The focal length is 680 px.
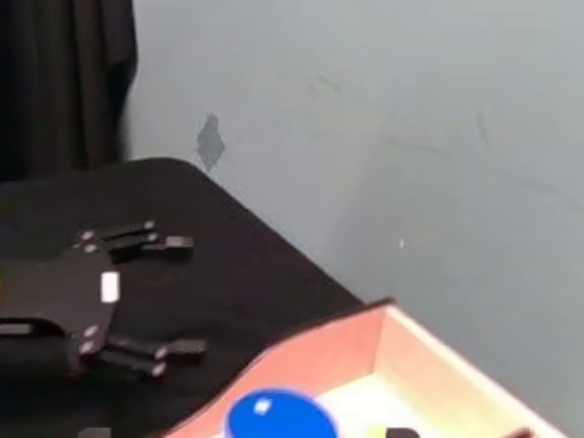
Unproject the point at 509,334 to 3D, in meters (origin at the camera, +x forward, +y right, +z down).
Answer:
(0.525, 0.162, 0.087)

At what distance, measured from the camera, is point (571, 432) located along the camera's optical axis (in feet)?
1.631

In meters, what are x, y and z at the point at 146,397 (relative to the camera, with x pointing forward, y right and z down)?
(0.506, -0.112, 0.138)

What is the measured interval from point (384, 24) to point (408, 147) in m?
0.102

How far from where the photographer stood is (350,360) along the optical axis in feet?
1.352

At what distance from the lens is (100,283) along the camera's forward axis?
0.396 meters

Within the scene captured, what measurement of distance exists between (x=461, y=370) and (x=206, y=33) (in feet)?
1.839

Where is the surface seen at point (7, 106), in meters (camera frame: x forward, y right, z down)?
(0.952, -0.416, -0.165)

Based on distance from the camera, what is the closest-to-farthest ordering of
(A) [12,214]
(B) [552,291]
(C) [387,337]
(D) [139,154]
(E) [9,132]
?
(C) [387,337], (B) [552,291], (A) [12,214], (E) [9,132], (D) [139,154]

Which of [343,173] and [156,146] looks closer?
[343,173]

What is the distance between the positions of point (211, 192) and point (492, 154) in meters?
0.408

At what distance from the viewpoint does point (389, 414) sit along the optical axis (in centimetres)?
40.4

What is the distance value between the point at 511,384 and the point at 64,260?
34.9 cm

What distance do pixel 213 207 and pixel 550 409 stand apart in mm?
429

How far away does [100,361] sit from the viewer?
374 millimetres

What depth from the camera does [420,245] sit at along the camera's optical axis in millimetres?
583

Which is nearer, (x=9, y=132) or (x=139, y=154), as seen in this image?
(x=9, y=132)

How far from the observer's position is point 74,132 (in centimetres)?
98.2

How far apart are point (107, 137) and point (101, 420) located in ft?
2.011

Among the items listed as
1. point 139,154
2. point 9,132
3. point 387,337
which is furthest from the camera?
point 139,154

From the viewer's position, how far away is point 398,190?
59.1 cm

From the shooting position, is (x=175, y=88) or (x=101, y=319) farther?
(x=175, y=88)

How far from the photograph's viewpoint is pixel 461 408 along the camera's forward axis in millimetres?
371
